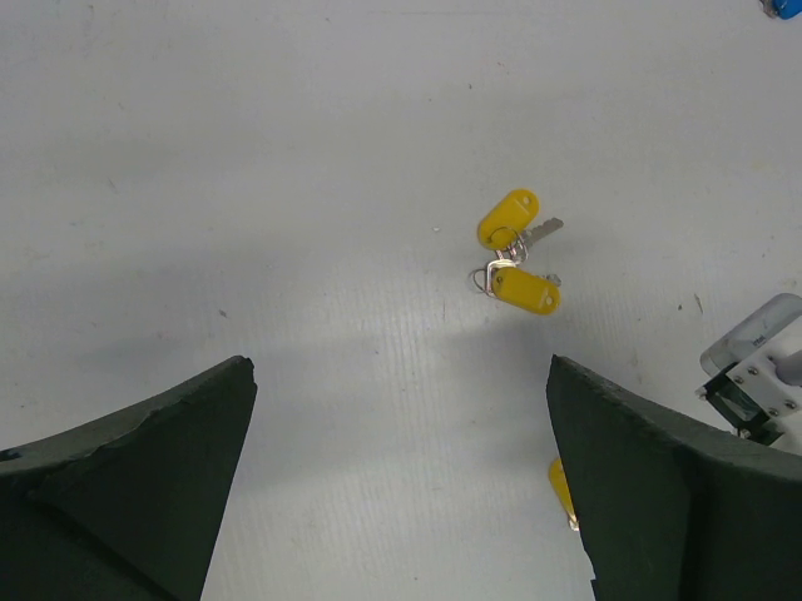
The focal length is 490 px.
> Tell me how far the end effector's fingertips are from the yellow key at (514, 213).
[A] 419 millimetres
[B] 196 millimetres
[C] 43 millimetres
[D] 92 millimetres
B
